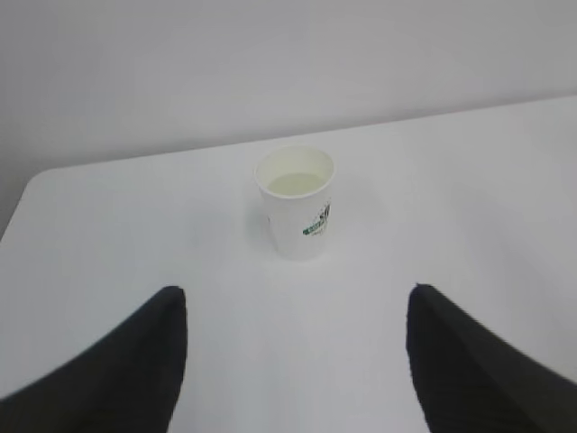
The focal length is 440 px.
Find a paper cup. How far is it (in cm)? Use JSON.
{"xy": [297, 203], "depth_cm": 41.8}
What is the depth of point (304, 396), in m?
0.40
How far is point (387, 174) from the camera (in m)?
0.60
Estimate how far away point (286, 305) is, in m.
0.47
